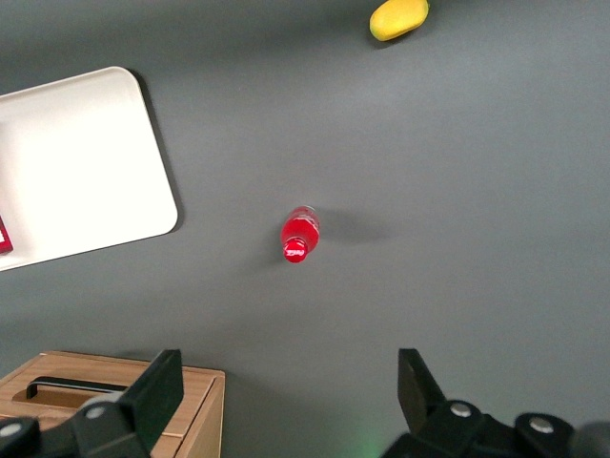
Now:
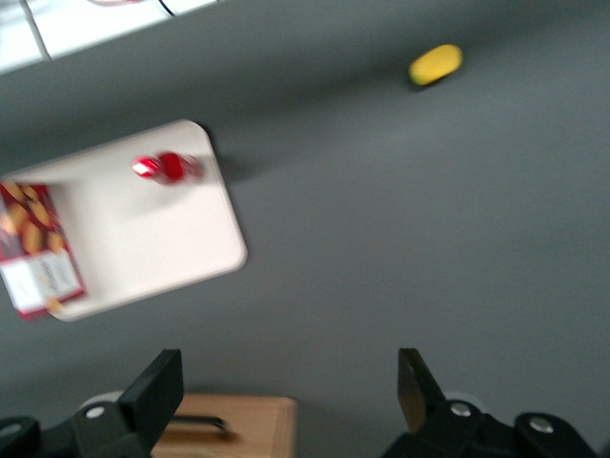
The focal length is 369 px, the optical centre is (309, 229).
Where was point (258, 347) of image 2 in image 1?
[191, 316]
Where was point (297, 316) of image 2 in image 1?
[233, 287]
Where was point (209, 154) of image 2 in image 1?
[139, 104]
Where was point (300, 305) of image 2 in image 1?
[236, 277]
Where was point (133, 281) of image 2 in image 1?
[61, 238]
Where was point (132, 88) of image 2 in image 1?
[56, 22]
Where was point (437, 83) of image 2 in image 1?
[401, 40]
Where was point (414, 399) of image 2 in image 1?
on the gripper
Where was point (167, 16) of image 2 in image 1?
out of view
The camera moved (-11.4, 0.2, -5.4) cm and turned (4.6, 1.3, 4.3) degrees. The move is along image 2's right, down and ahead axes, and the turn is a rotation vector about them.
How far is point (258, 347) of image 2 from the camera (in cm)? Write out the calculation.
Same point in image 1: (191, 316)
Lens distortion: small
Corrected for the turn = (191, 316) rotated by (-4.6, -1.3, -4.3) degrees = (187, 358)
Shift in x = 187 − 258 = -71 px
Pixels from centre = 187 − 309 = -122 px
Depth = (focal length × move right − pixels from centre × move ahead) / shift = (369 × (-11.4) − (-122) × (-5.4)) / (-71) = (-4206.6 − 658.8) / (-71) = -4865.4 / (-71) = 68.5 cm
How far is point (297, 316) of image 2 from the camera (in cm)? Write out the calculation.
Same point in image 1: (233, 287)
Lens distortion: small
Corrected for the turn = (233, 287) rotated by (-4.6, -1.3, -4.3) degrees = (229, 324)
Shift in x = 229 − 297 = -68 px
Pixels from centre = 229 − 309 = -80 px
Depth = (focal length × move right − pixels from centre × move ahead) / shift = (369 × (-11.4) − (-80) × (-5.4)) / (-68) = (-4206.6 − 432) / (-68) = -4638.6 / (-68) = 68.2 cm
